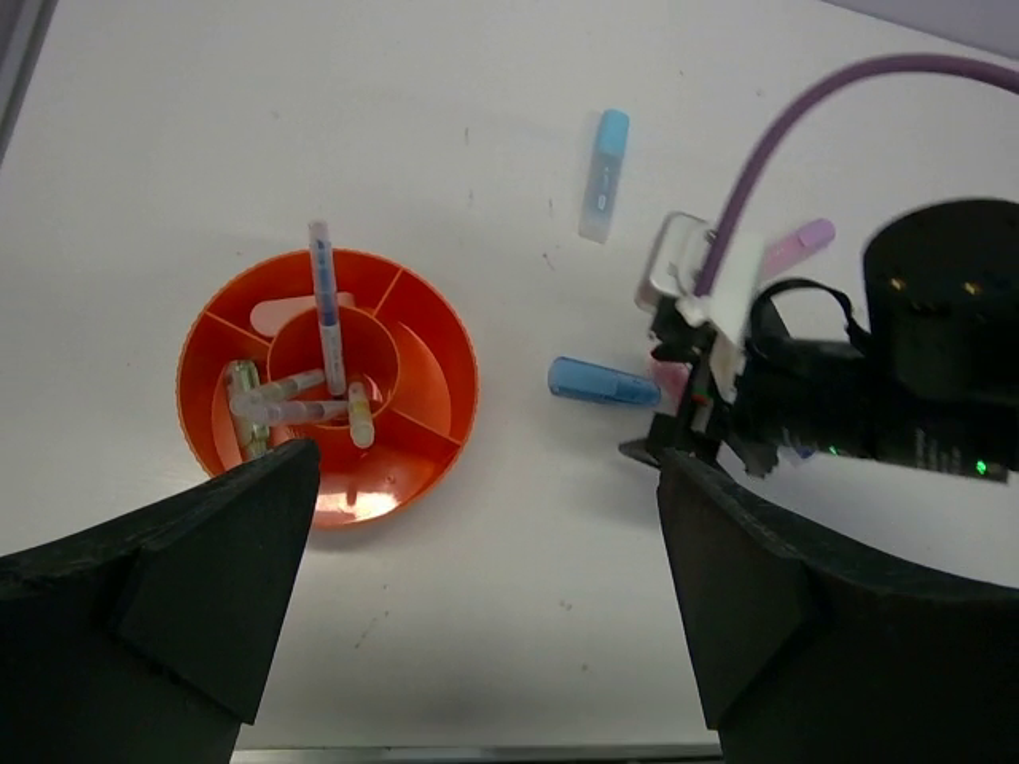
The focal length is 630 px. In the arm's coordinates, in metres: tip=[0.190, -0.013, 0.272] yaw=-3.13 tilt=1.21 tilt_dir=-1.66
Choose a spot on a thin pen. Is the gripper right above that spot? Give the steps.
Thin pen: pixel (325, 303)
Going straight down, the gripper lands at: (390, 541)
Error right in the picture ≈ -0.047 m
Error up in the picture ≈ 0.095 m
Picture right, in the arm's axes = (cos(yaw), sin(yaw)) = (cos(-3.13), sin(-3.13)) = (-1.000, -0.012)
Picture up, in the arm's axes = (-sin(yaw), cos(yaw)) = (0.012, -1.000)
Move = error right × picture right + error up × picture up = -0.047 × (-1.000, -0.012) + 0.095 × (0.012, -1.000) = (0.048, -0.094) m
New position = tip + move = (0.190, -0.013) + (0.048, -0.094) = (0.238, -0.107) m
Distance to move = √(0.048² + (-0.094)²) = 0.106 m
Lined up (within 0.02 m)? 0.106 ≥ 0.02, so no
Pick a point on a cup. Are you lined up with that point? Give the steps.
Cup: pixel (416, 465)
Going straight down, the gripper lands at: (390, 541)
Error right in the picture ≈ 0.010 m
Error up in the picture ≈ 0.043 m
Picture right, in the arm's axes = (cos(yaw), sin(yaw)) = (cos(-3.13), sin(-3.13)) = (-1.000, -0.012)
Picture up, in the arm's axes = (-sin(yaw), cos(yaw)) = (0.012, -1.000)
Move = error right × picture right + error up × picture up = 0.010 × (-1.000, -0.012) + 0.043 × (0.012, -1.000) = (-0.009, -0.043) m
New position = tip + move = (0.190, -0.013) + (-0.009, -0.043) = (0.181, -0.056) m
Distance to move = √((-0.009)² + (-0.043)²) = 0.044 m
Lined up (within 0.02 m)? 0.044 ≥ 0.02, so no
